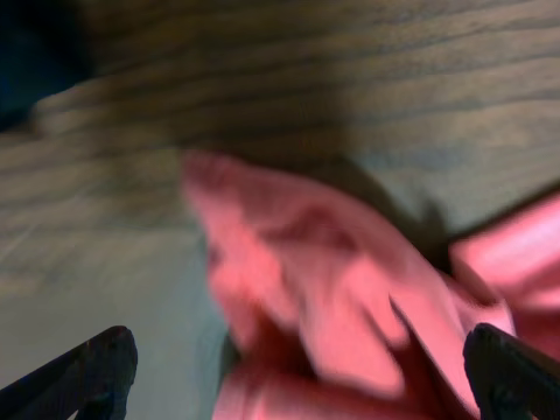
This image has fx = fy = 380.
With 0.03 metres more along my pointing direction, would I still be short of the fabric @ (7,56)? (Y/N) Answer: Y
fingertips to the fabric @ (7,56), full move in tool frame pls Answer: left by 0.086 metres, up by 0.064 metres, forward by 0.049 metres
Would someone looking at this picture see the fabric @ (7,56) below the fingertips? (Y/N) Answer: N
